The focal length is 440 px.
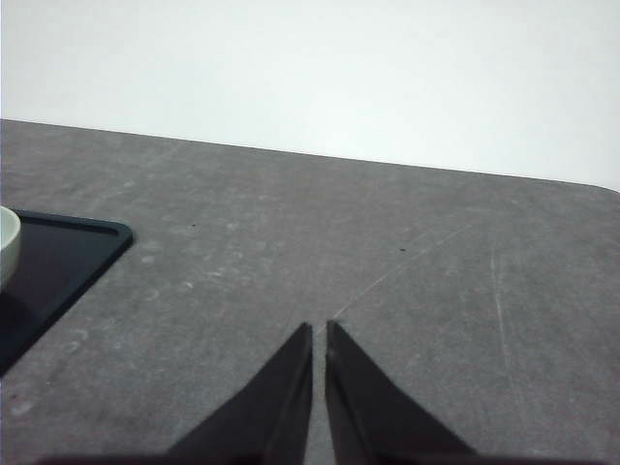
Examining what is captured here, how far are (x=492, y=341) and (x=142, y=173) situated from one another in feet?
1.540

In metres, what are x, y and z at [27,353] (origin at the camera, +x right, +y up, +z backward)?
(-0.194, -0.081, -0.294)

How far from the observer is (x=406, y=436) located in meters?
0.071

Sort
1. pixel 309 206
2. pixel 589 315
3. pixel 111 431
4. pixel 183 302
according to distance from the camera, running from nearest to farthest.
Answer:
pixel 111 431 → pixel 183 302 → pixel 589 315 → pixel 309 206

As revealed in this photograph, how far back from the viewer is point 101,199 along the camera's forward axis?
50.8cm

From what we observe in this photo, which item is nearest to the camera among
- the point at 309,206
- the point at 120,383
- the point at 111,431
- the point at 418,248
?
the point at 111,431

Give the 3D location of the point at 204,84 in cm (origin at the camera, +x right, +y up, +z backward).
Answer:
(-17.8, 22.9, -68.8)

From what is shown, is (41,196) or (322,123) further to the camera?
(322,123)

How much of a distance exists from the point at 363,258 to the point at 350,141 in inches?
12.42

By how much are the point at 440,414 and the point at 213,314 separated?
0.593ft

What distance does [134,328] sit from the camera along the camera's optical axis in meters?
0.324

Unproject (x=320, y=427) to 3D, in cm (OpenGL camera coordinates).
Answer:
(0.1, -11.8, -26.5)

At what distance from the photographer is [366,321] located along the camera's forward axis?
357mm

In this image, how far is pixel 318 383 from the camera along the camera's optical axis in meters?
0.295

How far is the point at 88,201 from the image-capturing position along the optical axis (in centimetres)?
50.0

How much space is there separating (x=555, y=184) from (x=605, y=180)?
7.9 cm

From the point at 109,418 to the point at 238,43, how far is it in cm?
55.9

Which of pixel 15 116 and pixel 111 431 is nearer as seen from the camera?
pixel 111 431

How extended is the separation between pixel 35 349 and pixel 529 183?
680mm

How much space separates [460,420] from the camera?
279 mm

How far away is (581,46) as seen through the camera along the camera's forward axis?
2.040ft

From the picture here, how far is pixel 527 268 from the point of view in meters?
0.459
